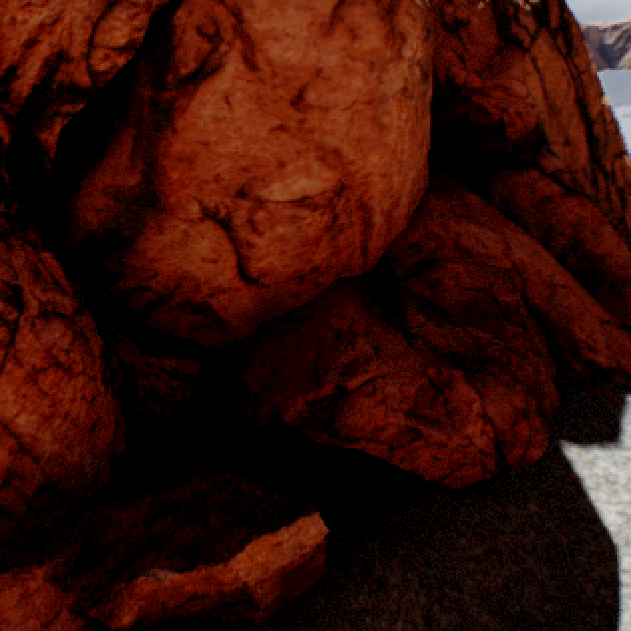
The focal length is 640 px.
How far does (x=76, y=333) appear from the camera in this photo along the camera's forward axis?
13.2 metres

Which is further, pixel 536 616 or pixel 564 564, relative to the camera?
pixel 564 564

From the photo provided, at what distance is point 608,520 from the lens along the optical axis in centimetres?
1521

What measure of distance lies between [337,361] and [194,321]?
173 inches

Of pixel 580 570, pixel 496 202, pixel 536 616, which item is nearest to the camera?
pixel 536 616

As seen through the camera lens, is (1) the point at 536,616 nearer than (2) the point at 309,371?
Yes

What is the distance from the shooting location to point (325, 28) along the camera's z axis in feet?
56.3

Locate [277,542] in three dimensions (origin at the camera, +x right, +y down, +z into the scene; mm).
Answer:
(-702, 3515, 10744)

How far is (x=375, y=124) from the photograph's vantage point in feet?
59.6

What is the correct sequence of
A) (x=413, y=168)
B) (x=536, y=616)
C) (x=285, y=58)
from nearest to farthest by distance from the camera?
(x=536, y=616) → (x=285, y=58) → (x=413, y=168)

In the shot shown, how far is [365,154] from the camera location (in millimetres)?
18059

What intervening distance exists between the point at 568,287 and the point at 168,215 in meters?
12.3

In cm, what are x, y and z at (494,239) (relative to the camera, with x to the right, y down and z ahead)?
(524, -244, 2041)

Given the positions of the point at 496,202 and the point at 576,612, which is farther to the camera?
the point at 496,202

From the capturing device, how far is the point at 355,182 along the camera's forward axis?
59.4 ft

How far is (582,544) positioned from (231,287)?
9.60 metres

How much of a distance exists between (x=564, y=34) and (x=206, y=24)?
18.7 meters

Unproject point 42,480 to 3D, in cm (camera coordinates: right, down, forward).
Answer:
(-557, 332, 1273)

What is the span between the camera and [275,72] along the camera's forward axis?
54.3ft

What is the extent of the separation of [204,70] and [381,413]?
955 centimetres

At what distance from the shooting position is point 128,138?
1547 centimetres

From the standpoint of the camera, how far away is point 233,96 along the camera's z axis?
16.2 m

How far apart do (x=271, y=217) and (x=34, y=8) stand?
8.01 m
